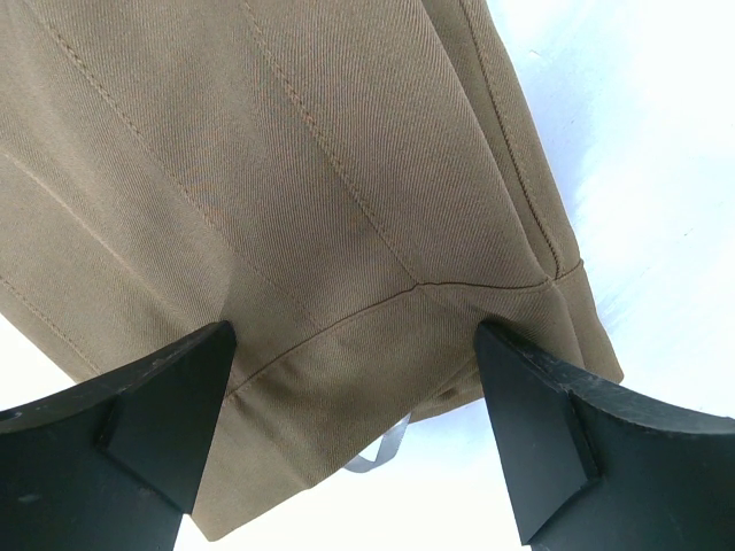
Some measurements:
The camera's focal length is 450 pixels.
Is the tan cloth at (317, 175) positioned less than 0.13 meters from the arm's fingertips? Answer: Yes.
